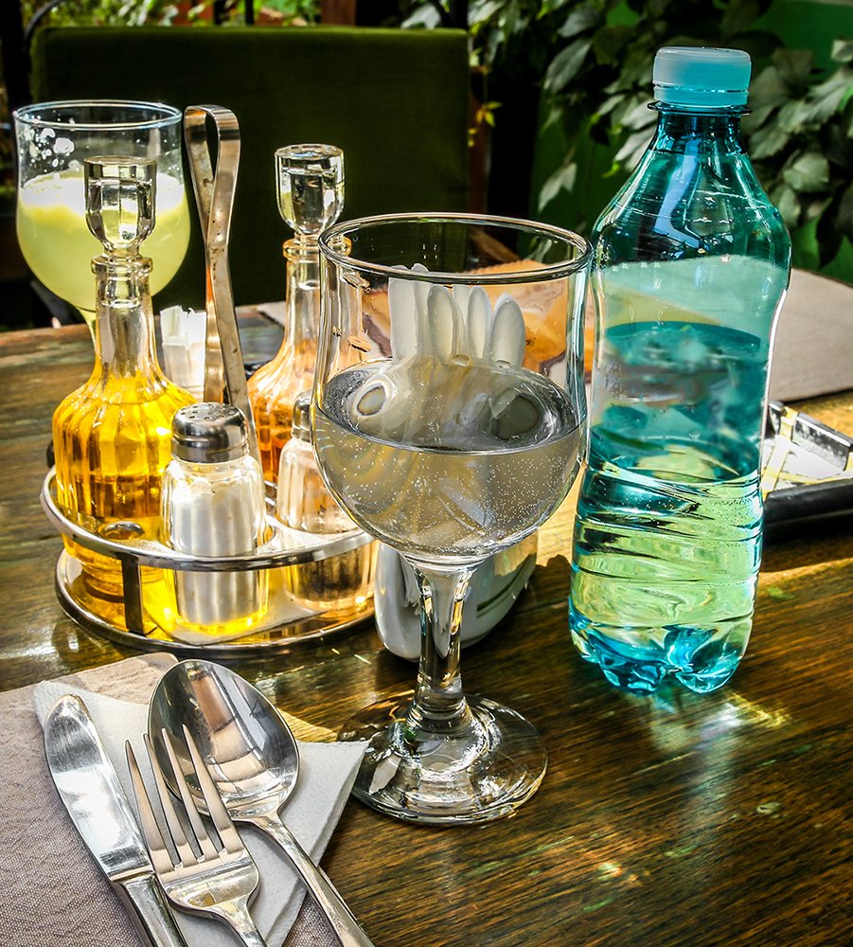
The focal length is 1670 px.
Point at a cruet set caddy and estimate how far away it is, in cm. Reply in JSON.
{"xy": [207, 443], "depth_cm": 56.0}
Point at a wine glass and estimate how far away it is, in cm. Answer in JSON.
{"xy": [449, 465], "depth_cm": 49.2}
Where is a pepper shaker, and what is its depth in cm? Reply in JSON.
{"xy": [214, 523], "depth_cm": 57.3}
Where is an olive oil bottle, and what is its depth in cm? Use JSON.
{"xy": [117, 384], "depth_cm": 59.4}
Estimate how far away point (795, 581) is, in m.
0.65
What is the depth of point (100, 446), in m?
0.59
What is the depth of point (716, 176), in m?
0.56
